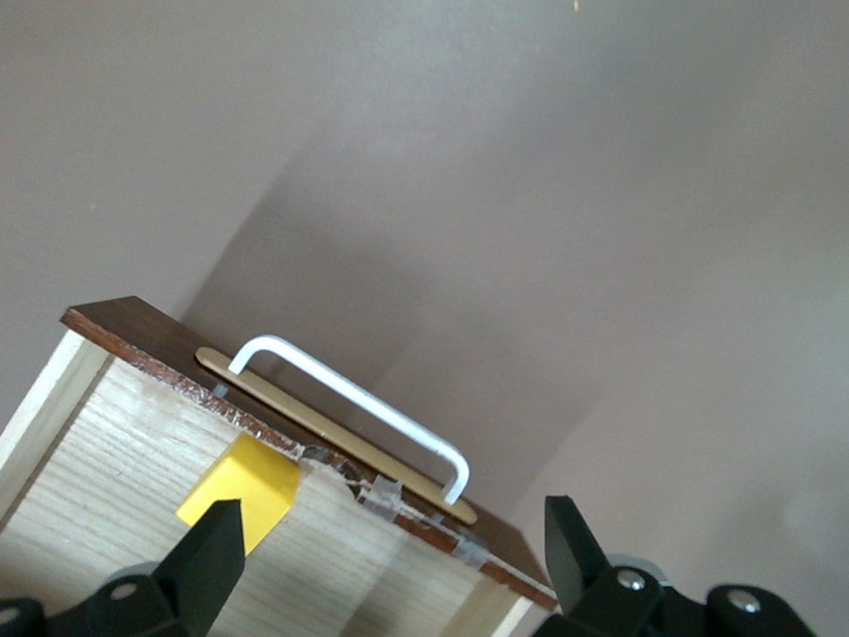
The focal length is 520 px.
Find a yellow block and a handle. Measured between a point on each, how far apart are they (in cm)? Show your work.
Yellow block: at (252, 474), depth: about 29.9 cm
Handle: at (296, 357), depth: about 30.9 cm
Gap in the image plane: about 7.2 cm
Depth gap = 30.9 - 29.9 = 1.0 cm
Total distance = sqrt(gap in the image plane^2 + depth gap^2) = sqrt(7.2^2 + 1.0^2) = 7.3 cm
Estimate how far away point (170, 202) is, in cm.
41.9
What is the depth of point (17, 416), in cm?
27.8
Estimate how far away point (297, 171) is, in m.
0.424
